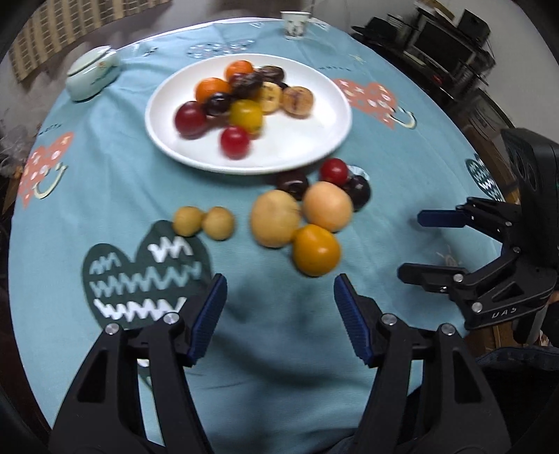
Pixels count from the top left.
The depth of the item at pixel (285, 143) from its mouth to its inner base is 0.03 m.
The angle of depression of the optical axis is 66°.
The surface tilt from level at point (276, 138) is 1°.
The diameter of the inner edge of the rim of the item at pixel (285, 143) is 0.24 m.
